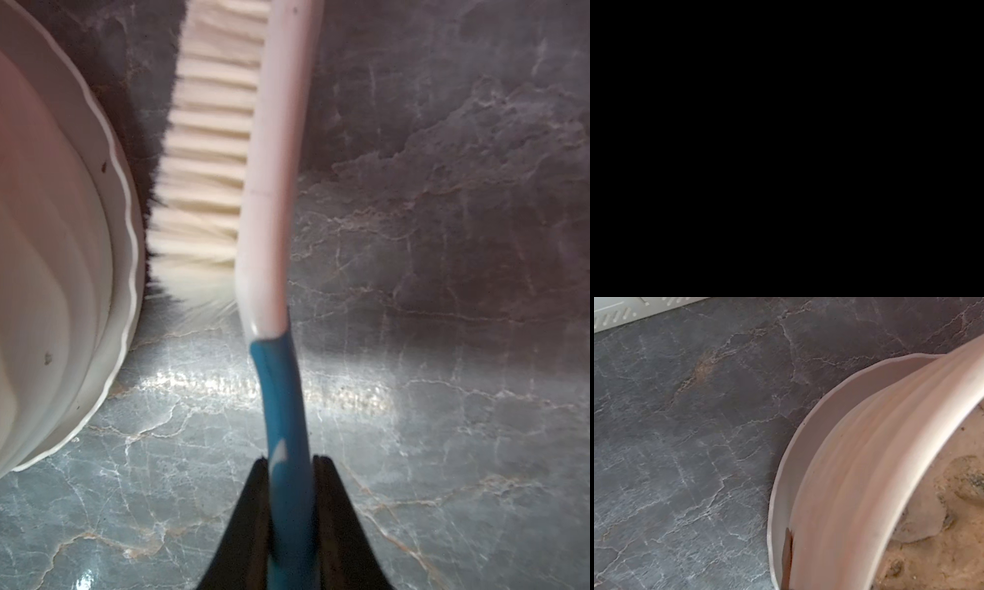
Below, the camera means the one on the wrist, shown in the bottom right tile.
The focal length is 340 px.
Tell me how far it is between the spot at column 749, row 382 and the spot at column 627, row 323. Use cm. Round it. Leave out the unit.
9
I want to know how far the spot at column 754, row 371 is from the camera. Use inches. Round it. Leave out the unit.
9
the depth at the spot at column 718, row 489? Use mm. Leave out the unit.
237
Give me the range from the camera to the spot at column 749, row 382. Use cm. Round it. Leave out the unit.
24
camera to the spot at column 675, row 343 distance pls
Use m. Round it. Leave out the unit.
0.24
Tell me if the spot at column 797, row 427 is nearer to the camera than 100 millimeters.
no
